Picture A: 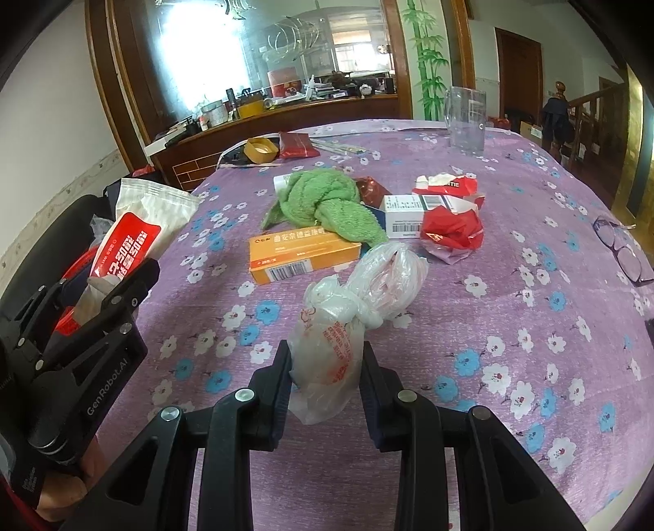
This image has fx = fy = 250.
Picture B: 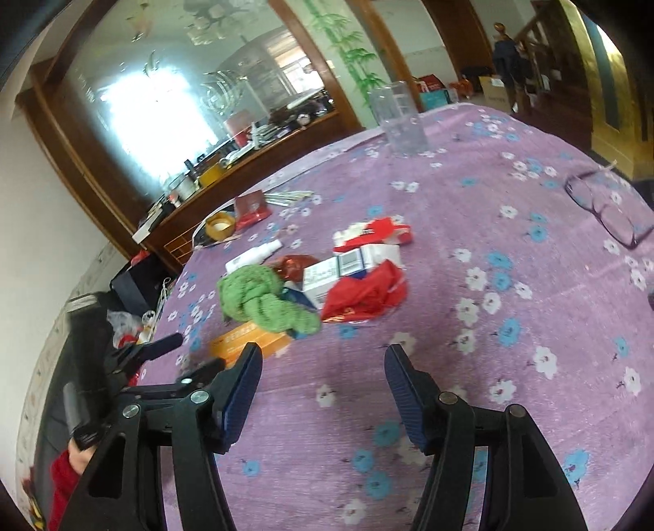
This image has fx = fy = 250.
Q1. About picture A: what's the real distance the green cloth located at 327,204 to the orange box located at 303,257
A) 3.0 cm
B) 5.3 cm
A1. B

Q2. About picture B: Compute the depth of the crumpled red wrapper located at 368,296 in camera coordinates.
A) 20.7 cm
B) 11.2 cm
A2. A

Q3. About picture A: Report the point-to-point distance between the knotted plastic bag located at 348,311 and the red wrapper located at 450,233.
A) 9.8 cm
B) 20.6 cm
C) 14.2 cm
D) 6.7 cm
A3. C

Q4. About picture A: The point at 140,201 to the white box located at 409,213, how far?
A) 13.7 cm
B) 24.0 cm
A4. B

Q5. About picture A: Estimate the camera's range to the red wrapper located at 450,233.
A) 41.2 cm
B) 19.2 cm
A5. B

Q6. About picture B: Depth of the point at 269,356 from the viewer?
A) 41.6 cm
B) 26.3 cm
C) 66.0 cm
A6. B

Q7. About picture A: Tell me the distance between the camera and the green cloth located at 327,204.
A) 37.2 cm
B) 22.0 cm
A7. B

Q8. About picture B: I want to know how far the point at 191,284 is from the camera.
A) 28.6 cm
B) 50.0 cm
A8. B

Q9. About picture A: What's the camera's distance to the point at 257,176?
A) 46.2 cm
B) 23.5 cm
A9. A

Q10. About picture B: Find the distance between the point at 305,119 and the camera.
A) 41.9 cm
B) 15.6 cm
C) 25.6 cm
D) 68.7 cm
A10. D

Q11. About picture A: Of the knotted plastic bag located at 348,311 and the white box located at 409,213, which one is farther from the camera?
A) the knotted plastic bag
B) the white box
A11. B

